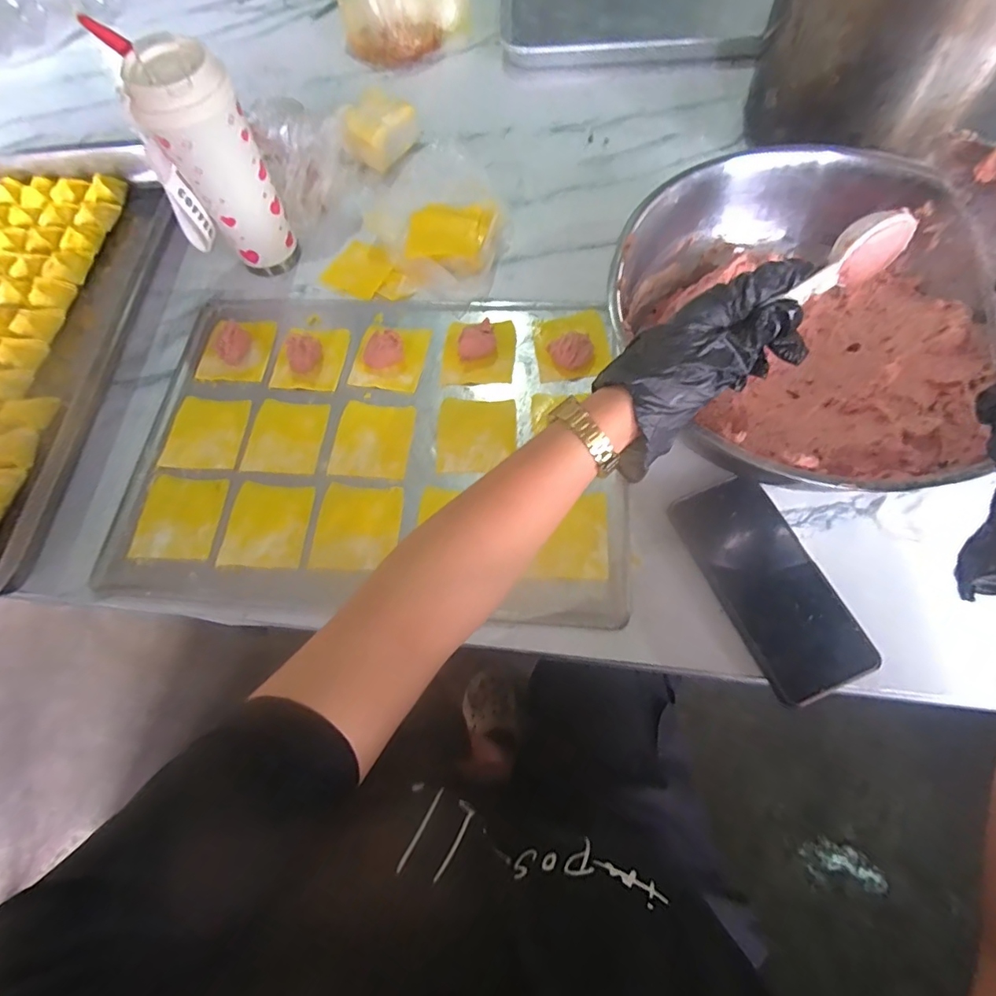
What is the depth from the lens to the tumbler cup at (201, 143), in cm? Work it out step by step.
Opposite edges: (79, 13), (291, 266)
Real size across the line of sight ~ 33.7 cm
Size in the image = sqrt((291 - 79)**2 + (266 - 13)**2) = 330 px
Focal length ~ 510 px
Depth = focal length * real size / size in the image = 510 * 33.7 / 330 = 52.1 cm
